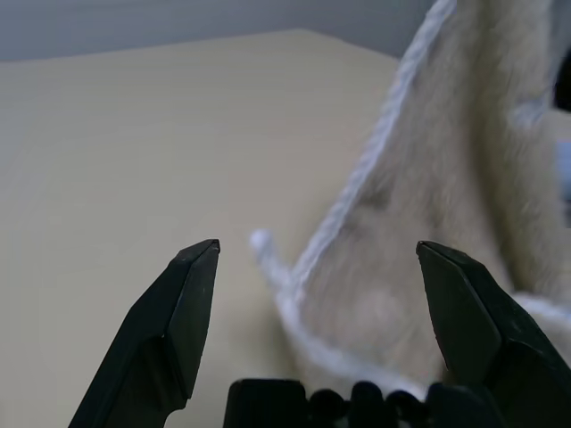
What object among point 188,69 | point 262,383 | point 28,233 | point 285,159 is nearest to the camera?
point 262,383

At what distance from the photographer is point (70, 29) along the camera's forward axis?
0.89 metres

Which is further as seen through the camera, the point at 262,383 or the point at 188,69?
the point at 188,69

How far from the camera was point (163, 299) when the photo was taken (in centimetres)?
8.3

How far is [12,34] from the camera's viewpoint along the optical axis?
843mm

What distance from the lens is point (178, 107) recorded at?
1.849 ft

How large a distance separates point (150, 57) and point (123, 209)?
1.872 feet

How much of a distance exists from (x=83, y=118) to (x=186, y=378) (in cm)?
54.8

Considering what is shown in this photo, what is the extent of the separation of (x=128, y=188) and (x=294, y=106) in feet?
1.05

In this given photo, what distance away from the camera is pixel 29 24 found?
0.85 m

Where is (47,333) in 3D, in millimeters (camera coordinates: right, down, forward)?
(-167, 81, 243)

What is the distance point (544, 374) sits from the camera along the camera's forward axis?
6.9cm

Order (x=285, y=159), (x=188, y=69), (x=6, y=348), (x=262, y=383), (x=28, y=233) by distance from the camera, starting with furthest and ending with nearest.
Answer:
1. (x=188, y=69)
2. (x=285, y=159)
3. (x=28, y=233)
4. (x=6, y=348)
5. (x=262, y=383)

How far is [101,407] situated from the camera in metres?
0.06

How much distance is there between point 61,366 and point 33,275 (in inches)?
3.79

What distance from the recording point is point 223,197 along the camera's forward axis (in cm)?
37.6

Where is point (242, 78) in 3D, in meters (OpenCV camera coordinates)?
(-0.087, -0.276, 0.695)

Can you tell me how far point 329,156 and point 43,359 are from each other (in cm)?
35.9

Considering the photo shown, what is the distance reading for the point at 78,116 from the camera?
52.4 centimetres

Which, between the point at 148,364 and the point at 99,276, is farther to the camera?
the point at 99,276

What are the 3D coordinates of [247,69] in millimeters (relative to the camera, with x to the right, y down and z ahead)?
(-81, -310, 739)

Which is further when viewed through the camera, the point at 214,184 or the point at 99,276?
the point at 214,184

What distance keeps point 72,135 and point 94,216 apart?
197 millimetres
